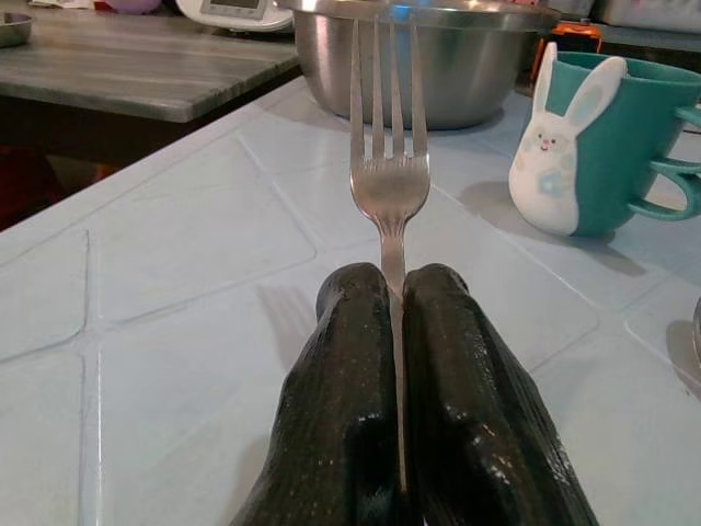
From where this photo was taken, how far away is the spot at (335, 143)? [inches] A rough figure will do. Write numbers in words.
Fifteen inches

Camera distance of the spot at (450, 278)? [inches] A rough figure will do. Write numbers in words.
Three inches

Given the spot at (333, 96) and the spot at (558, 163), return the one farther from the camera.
The spot at (333, 96)

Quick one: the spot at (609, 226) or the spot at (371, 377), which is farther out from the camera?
The spot at (609, 226)

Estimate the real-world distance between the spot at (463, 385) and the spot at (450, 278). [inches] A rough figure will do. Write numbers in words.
One inch

